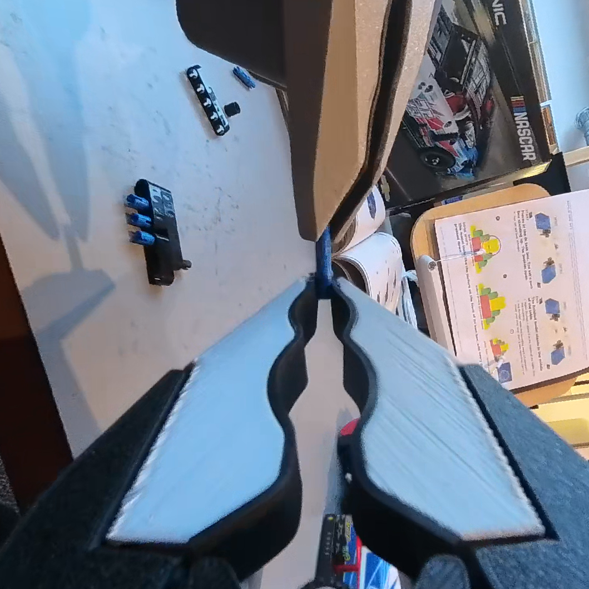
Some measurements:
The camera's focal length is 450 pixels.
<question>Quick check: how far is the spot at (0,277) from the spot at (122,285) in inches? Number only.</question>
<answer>1.8</answer>
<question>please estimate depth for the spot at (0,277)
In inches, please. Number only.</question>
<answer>5.8</answer>
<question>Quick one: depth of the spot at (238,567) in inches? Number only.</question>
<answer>2.6</answer>
